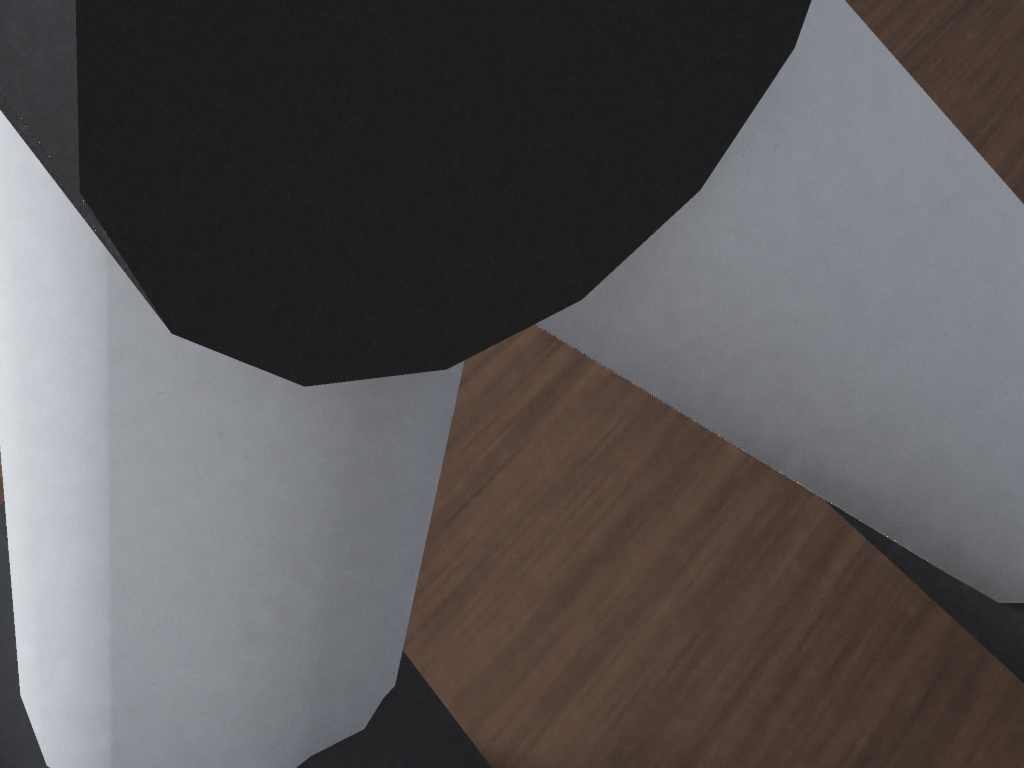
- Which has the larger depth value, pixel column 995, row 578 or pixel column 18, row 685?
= pixel column 995, row 578
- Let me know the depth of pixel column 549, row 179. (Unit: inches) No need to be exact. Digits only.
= 7
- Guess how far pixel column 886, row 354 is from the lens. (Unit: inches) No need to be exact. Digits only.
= 9
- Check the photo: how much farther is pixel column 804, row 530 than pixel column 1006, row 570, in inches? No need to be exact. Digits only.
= 7
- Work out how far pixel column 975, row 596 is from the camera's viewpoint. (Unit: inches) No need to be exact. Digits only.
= 14
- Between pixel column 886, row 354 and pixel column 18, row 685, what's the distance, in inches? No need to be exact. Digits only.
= 7
